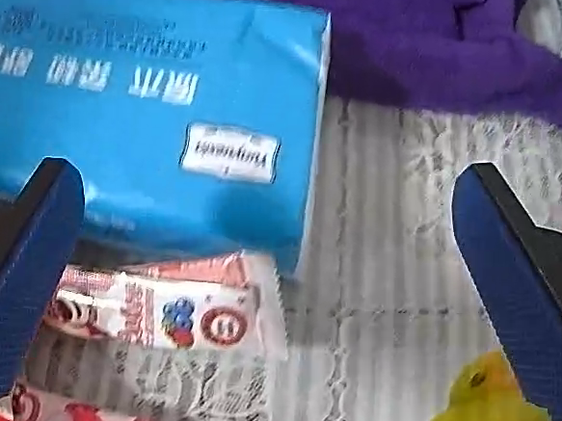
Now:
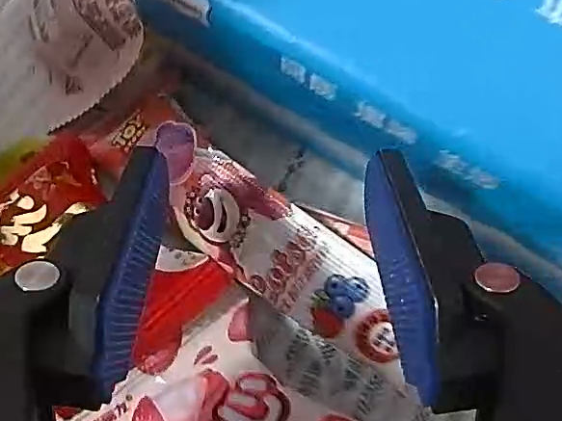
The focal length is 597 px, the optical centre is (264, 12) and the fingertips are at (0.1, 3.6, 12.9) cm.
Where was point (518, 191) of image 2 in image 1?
[145, 223]
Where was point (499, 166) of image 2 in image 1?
[124, 210]
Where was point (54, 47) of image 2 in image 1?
out of view
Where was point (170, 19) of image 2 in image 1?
out of view
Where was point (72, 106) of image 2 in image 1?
out of view
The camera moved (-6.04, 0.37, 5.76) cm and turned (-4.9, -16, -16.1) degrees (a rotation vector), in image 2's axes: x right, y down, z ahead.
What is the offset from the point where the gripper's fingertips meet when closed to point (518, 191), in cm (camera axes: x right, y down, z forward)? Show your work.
In image 1: (145, 223)
Lens distortion: too large to triangulate
Depth by eye ≈ 11.1 cm
Right of the camera ≈ 5.2 cm
Down from the camera ≈ 3.7 cm
Offset = (right, down, depth) − fingertips = (5.2, 3.7, 11.1) − (0.1, 3.6, 12.9) = (5.1, 0.1, -1.8) cm
Is that point where the fingertips would close? no
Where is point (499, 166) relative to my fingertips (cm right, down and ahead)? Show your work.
In image 1: (124, 210)
Lens distortion: too large to triangulate
Depth by eye ≈ 11.2 cm
Right of the camera ≈ 4.8 cm
Down from the camera ≈ 3.1 cm
Offset = (right, down, depth) − fingertips = (4.8, 3.1, 11.2) − (0.1, 3.6, 12.9) = (4.7, -0.5, -1.7) cm
Is that point where the fingertips would close? maybe
